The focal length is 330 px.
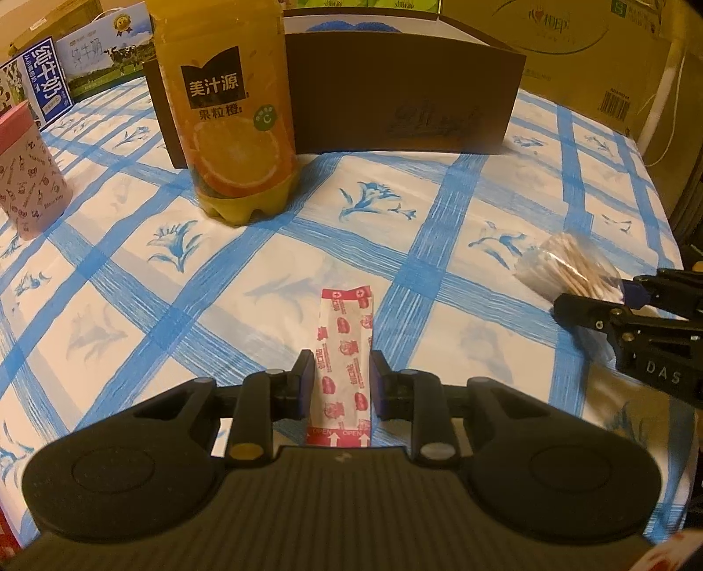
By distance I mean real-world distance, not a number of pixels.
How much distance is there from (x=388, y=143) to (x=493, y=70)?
4.92 inches

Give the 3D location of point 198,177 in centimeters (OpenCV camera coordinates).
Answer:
(-10.4, -7.3, 21.2)

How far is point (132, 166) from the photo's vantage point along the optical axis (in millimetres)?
297

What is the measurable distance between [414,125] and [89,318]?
0.314m

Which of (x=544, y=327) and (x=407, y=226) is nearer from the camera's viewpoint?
(x=544, y=327)

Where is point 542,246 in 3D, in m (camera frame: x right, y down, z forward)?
(0.135, -0.022, 0.192)

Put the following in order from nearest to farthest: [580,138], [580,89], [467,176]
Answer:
[467,176], [580,138], [580,89]

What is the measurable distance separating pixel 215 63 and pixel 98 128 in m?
0.434

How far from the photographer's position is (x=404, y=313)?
18.9cm

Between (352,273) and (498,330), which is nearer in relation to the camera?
(498,330)

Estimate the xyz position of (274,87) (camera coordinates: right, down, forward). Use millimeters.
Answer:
(-43, -120, 178)

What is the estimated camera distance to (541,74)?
41.7 centimetres

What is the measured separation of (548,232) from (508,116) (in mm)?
127

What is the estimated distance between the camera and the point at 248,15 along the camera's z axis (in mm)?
133

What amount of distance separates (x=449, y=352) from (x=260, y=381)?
0.379 ft

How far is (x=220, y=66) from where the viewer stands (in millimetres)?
146

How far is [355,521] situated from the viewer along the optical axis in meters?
0.042

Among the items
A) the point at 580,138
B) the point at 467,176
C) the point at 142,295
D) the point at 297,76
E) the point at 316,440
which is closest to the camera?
the point at 316,440

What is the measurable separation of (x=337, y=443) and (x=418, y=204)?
0.185 metres

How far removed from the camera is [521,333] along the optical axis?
7.05 inches

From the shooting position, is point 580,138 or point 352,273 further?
point 580,138

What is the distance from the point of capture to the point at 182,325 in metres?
0.182

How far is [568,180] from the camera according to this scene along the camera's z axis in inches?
11.25
